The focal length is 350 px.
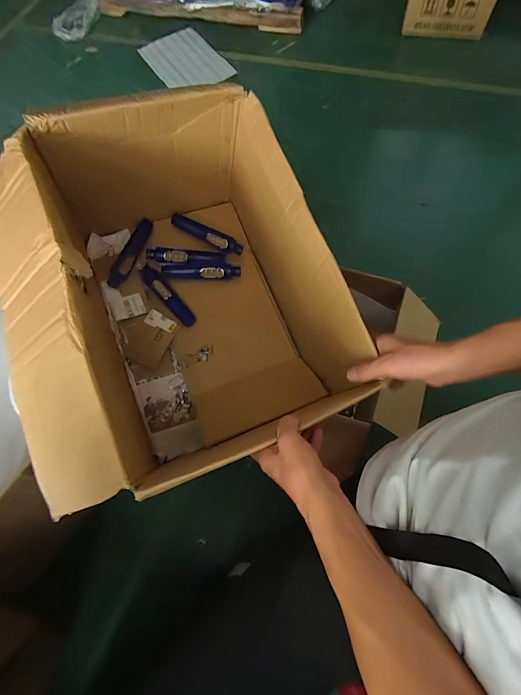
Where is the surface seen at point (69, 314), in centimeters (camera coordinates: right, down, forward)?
(-24.2, -4.2, 44.7)

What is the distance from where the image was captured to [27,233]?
50.4cm

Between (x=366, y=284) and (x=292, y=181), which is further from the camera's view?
(x=366, y=284)

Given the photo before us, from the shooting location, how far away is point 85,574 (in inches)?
35.68

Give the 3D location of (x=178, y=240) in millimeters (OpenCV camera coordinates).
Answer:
(-190, -248, 817)

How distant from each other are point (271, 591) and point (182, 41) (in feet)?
8.758

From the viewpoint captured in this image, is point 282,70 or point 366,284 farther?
point 282,70

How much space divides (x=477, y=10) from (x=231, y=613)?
8.547ft

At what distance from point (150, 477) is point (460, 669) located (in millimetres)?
448

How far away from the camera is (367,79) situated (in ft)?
5.858

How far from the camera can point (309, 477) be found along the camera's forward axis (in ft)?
1.241

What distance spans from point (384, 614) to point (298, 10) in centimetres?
256.6

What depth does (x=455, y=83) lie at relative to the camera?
1.723 metres

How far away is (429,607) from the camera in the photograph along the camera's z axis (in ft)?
1.034

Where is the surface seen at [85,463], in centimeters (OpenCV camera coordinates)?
(-21.5, 14.3, 43.4)

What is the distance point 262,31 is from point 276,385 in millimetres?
2263

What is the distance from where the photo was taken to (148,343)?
74.4 centimetres

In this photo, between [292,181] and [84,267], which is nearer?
[84,267]

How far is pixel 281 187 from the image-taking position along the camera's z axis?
0.594m

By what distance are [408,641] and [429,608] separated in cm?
5.5

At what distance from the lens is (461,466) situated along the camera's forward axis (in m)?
0.318

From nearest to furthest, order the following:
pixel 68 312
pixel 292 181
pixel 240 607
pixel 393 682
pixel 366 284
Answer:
pixel 393 682 → pixel 68 312 → pixel 292 181 → pixel 240 607 → pixel 366 284

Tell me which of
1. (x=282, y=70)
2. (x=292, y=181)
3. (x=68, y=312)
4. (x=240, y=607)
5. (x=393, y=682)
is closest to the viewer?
(x=393, y=682)
